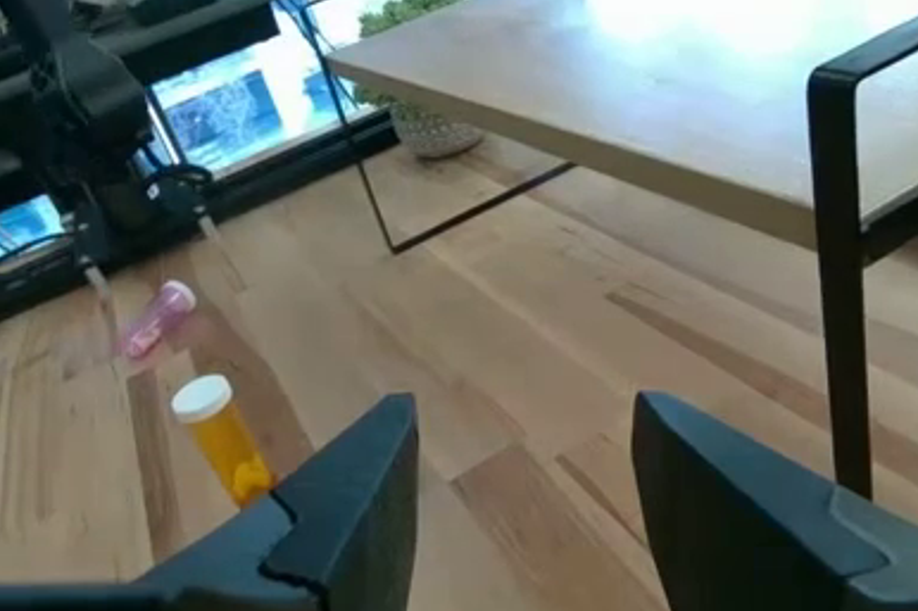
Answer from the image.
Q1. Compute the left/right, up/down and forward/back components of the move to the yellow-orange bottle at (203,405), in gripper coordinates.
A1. Left: 5.0 in / down: 4.4 in / forward: 8.1 in.

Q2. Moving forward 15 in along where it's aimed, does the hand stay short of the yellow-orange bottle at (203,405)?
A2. No.

